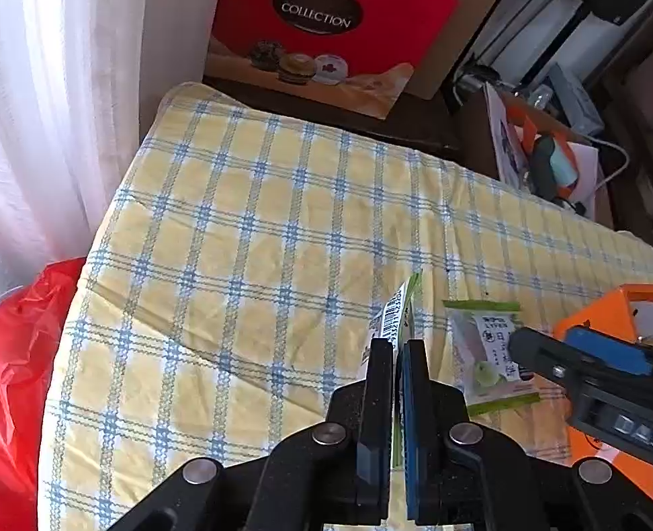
How much distance separates the camera from the orange box located at (600, 314)? No need to be exact. 246 mm
How much distance separates the camera from the point at (291, 31)? No need to be exact. 485 mm
How much distance separates the camera from the point at (577, 490)? No need to be exact. 57 mm
How much distance separates the camera from the point at (427, 85)? No need to be exact. 658 mm
How much distance separates the camera from the point at (64, 83)? No need to be exact. 204 mm
How much distance separates the camera from the point at (141, 476)? No need to be exact. 176 mm
The point at (344, 355) is how far from the camera? No need to be exact. 240 mm
